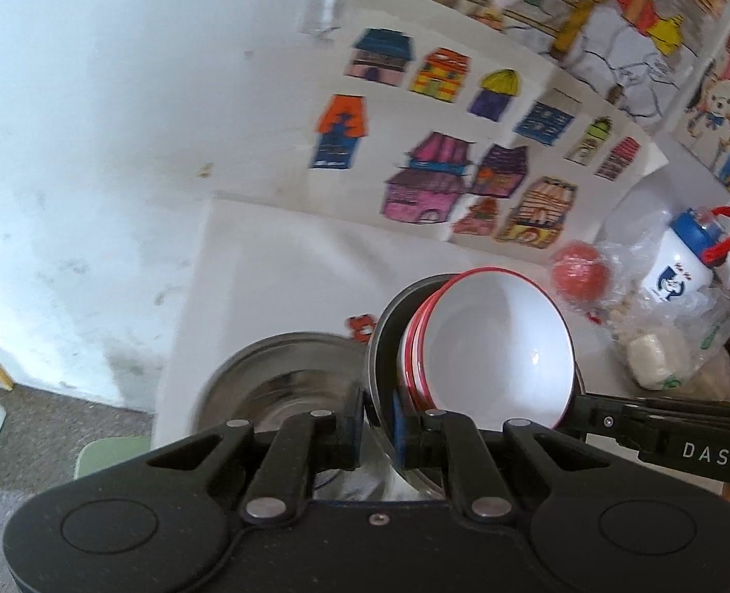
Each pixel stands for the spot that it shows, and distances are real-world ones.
A straight line from pixel (x=239, y=81) to pixel (x=292, y=79) would be 4.5 centimetres long.
In camera coordinates, pixel (x=292, y=79) has a depth of 27.6 centimetres.
The range offset of pixel (x=577, y=340) beyond pixel (x=204, y=446) is 29.9 centimetres.
The camera is separated from pixel (x=257, y=446) by 9.1 centimetres.
Comparing pixel (x=239, y=81) and pixel (x=316, y=221), the smaller distance from the camera belongs to pixel (x=239, y=81).
